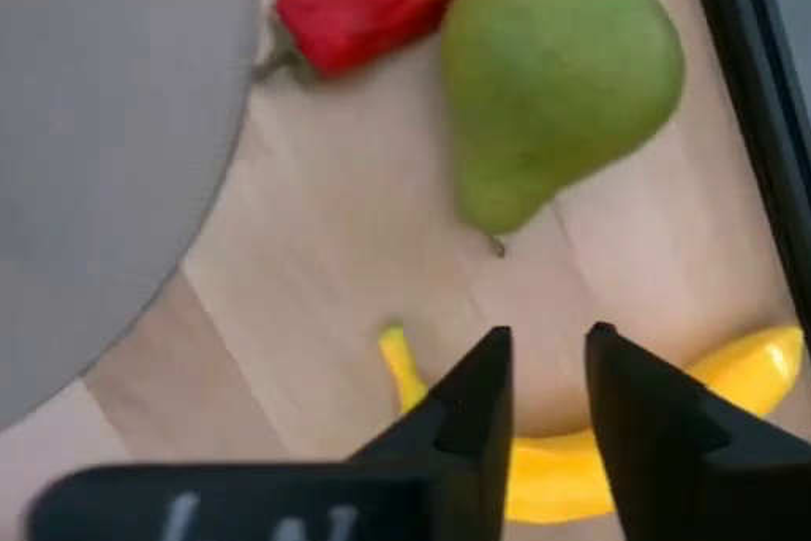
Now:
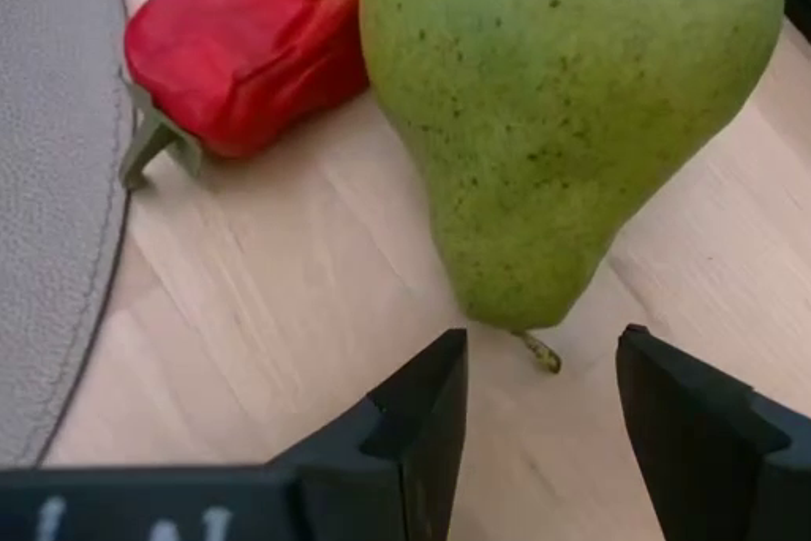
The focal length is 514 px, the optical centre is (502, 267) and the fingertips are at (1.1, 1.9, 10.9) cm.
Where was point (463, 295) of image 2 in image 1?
[463, 209]
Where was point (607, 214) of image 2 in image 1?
[554, 187]
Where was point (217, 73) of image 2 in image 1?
[338, 32]
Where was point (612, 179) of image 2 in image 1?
[561, 176]
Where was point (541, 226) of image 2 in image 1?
[517, 187]
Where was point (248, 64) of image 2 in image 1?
[358, 29]
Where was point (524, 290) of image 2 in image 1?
[498, 215]
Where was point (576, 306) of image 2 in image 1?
[524, 226]
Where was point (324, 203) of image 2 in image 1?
[382, 116]
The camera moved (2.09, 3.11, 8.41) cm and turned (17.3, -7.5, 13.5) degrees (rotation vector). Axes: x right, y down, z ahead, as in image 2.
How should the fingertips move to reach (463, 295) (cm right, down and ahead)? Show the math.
Match in image 1: (463, 209)
Lens distortion: small
Corrected for the turn = (463, 209) rotated by (-17.3, 7.5, -13.5) degrees = (536, 367)
Disparity in x = 536 - 463 = 73 px
Pixels from centre = 536 - 502 = 34 px
Depth = (focal length * move right - pixels from centre * move ahead) / disparity = (514 * 2.09 - 34 * 8.41) / 73 = (1074.26 - 285.94) / 73 = 788.32 / 73 = 10.8 cm
Right of the camera = (x - centre x) * depth / focal length = (463 - 502) * 10.8 / 514 = -0.8 cm
Down from the camera = (y - centre y) * depth / focal length = (295 - 267) * 10.8 / 514 = 0.6 cm
Offset = (right, down, depth) - fingertips = (-0.8, 0.6, 10.8) - (1.1, 1.9, 10.9) = (-1.9, -1.3, -0.1) cm
Is that point where the fingertips would close? maybe
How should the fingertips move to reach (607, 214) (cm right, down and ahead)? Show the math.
Match in image 1: (554, 187)
Lens distortion: small
Corrected for the turn = (554, 187) rotated by (-17.3, 7.5, -13.5) degrees = (621, 324)
Disparity in y = 324 - 214 = 110 px
Pixels from centre = 324 - 267 = 57 px
Depth = (focal length * move down - pixels from centre * move ahead) / disparity = (514 * 3.11 - 57 * 8.41) / 110 = (1598.54 - 479.37) / 110 = 1119.17 / 110 = 10.2 cm
Right of the camera = (x - centre x) * depth / focal length = (607 - 502) * 10.2 / 514 = 2.1 cm
Down from the camera = (y - centre y) * depth / focal length = (214 - 267) * 10.2 / 514 = -1.1 cm
Offset = (right, down, depth) - fingertips = (2.1, -1.1, 10.2) - (1.1, 1.9, 10.9) = (1.0, -3.0, -0.7) cm
Is that point where the fingertips would close? no
